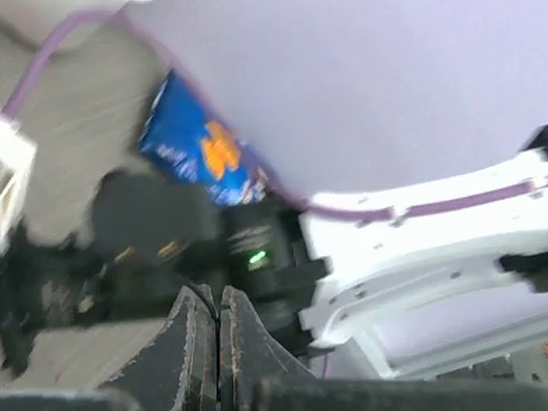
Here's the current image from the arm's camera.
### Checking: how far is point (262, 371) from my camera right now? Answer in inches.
3.4 inches

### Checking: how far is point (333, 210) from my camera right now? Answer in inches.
14.5 inches

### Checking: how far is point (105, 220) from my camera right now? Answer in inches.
10.7 inches

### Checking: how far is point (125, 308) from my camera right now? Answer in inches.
13.0 inches

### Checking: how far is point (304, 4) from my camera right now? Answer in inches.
30.5 inches

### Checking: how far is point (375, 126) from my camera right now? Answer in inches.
31.3 inches

